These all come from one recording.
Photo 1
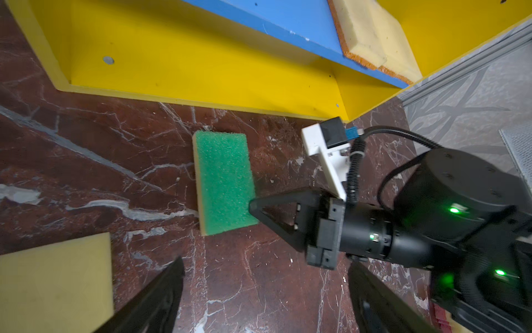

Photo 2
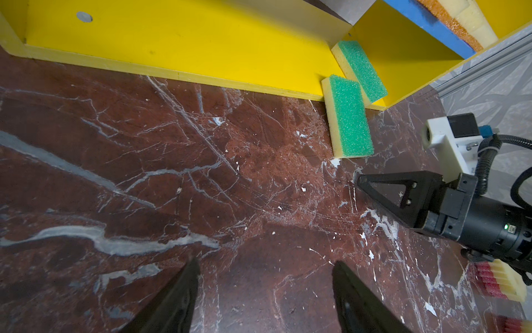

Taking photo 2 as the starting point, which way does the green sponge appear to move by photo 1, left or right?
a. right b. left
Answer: b
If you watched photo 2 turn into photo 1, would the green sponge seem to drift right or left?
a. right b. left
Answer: b
